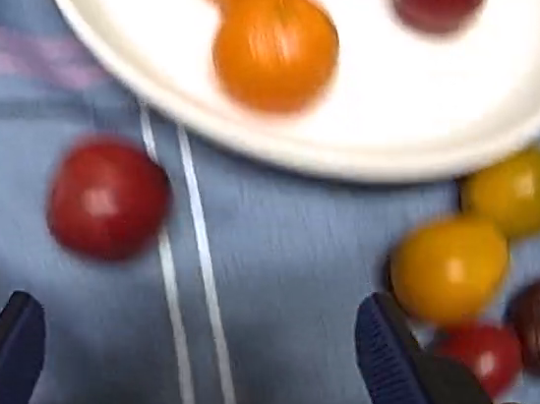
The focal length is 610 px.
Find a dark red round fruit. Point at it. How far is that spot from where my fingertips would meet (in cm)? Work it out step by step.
Where the fingertips would meet: at (196, 302), depth ≈ 13.1 cm
Dark red round fruit: at (107, 206), depth ≈ 17.9 cm
Ahead = object depth − fingertip depth = 17.9 − 13.1 = 4.8 cm
Right of the fingertips ≈ -2.7 cm
Down from the fingertips ≈ -1.6 cm
Total distance = √(ahead² + right² + down²) = √(4.8² + (-2.7)² + (-1.6)²) = 5.7 cm
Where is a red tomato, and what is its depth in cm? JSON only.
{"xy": [490, 348], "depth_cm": 17.0}
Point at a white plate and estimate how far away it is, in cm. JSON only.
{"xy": [407, 109], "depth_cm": 22.9}
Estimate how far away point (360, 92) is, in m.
0.232
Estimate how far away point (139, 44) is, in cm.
22.7
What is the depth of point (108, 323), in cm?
19.2
